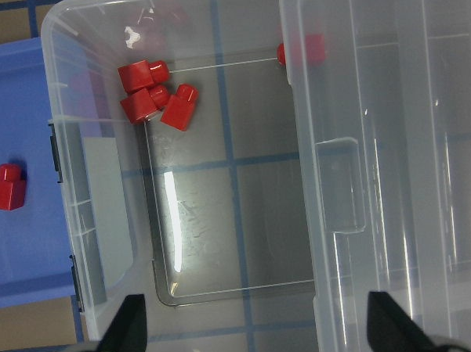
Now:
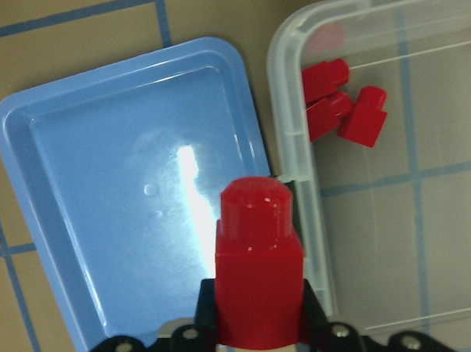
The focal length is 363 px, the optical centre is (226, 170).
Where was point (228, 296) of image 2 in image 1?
moved
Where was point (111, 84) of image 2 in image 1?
out of view
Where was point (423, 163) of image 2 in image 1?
[238, 152]
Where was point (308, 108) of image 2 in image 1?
[129, 95]
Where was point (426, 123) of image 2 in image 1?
[239, 120]
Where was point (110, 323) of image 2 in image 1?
out of view
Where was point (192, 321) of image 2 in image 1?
on the gripper
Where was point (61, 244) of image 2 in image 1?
out of view
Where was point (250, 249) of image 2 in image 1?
out of view
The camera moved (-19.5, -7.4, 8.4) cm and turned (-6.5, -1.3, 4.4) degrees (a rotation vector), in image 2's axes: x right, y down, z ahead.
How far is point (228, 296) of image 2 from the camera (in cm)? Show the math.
Match in image 1: it moved, so can't triangulate
Depth ≈ 12.5 cm
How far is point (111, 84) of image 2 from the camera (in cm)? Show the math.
Match in image 1: out of view, so can't triangulate
Depth ≈ 37.2 cm
